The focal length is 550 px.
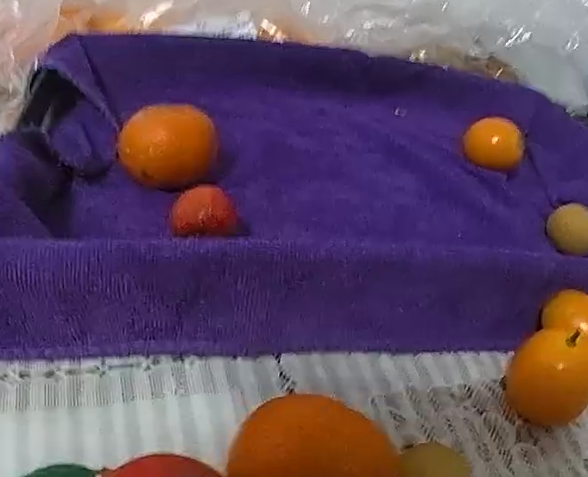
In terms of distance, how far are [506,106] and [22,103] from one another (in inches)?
11.73

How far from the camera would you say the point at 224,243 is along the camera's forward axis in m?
0.149

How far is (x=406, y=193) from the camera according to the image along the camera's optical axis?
0.256 meters

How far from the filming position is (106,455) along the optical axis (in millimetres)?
130

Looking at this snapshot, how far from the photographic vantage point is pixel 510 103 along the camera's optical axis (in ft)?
1.166

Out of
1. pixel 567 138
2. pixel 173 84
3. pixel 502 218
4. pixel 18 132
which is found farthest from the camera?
pixel 567 138

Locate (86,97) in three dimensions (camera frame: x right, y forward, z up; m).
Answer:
(-0.098, 0.246, 0.071)

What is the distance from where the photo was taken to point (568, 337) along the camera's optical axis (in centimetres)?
15.4

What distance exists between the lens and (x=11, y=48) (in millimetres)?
261

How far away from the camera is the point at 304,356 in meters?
0.170

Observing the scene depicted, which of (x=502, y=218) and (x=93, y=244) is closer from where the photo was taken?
(x=93, y=244)

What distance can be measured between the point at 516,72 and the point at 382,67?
0.501 feet

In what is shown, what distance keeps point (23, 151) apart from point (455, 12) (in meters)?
0.310

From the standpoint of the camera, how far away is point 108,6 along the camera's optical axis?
0.305 metres

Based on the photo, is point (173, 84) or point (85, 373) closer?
point (85, 373)

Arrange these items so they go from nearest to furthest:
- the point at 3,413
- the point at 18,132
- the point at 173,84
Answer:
the point at 3,413, the point at 18,132, the point at 173,84

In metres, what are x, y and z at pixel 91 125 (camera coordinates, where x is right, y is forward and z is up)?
(-0.093, 0.241, 0.056)

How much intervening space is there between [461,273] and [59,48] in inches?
9.16

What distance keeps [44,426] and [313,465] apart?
0.079 metres

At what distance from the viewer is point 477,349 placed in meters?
0.184

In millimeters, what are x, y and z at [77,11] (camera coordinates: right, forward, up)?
(-131, 300, 146)

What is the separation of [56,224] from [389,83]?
23.1cm

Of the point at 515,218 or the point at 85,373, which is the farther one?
the point at 515,218
